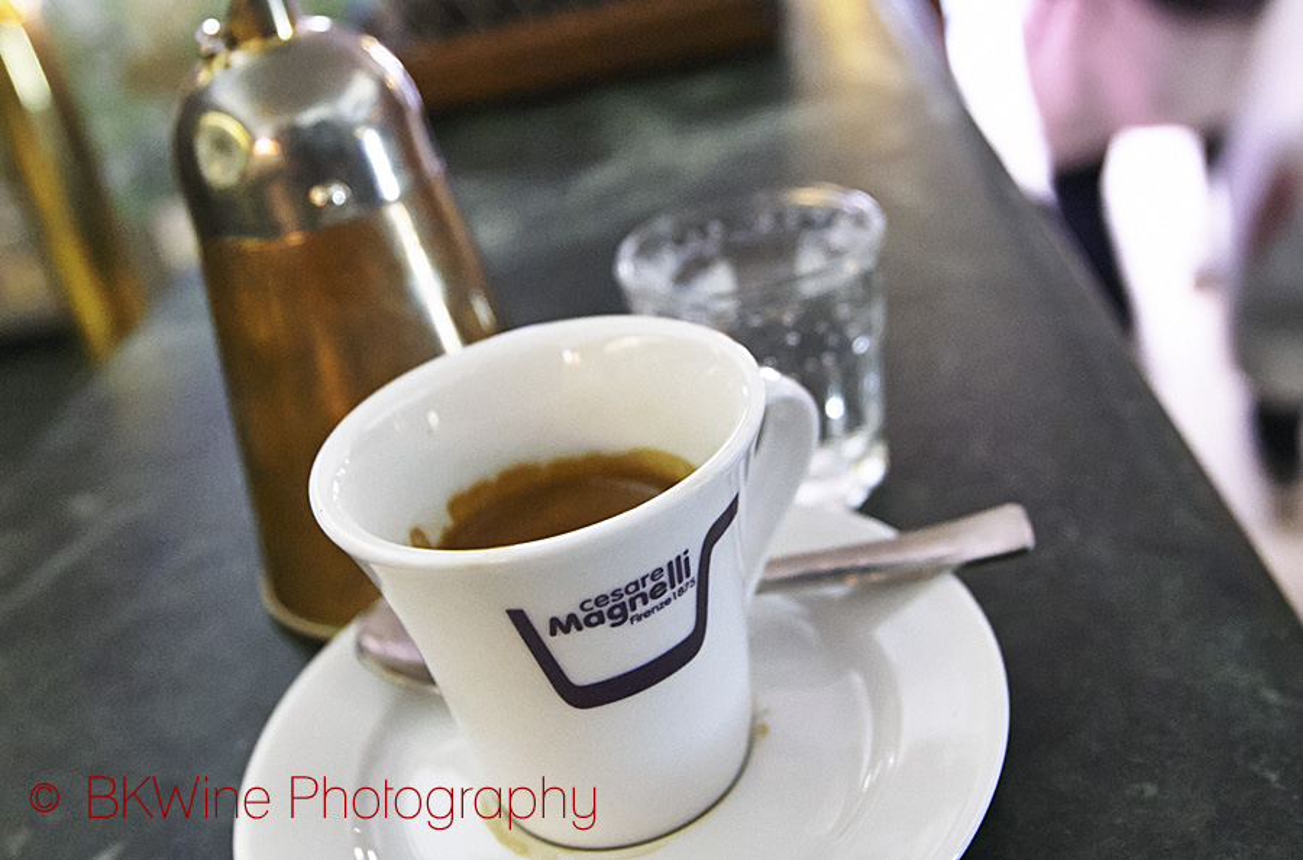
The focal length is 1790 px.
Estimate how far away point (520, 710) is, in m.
0.255
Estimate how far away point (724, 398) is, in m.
0.264
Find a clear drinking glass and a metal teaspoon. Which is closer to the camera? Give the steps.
Clear drinking glass: at (783, 307), depth ≈ 34.2 cm
Metal teaspoon: at (779, 574), depth ≈ 29.9 cm
Compare the depths: 29.9 < 34.2
Answer: metal teaspoon
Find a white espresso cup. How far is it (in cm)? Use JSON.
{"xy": [597, 594], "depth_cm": 24.1}
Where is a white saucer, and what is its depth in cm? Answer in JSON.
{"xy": [808, 769], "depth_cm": 27.0}
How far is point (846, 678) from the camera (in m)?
0.286
